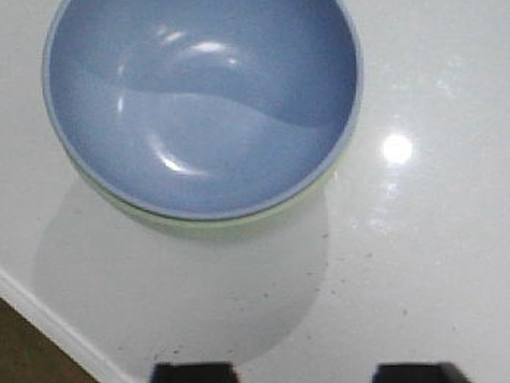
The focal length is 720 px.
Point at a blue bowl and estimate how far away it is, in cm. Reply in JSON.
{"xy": [200, 71], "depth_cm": 36.6}
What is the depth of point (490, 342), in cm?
33.4
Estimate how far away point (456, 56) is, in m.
0.406
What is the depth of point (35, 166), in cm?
37.2
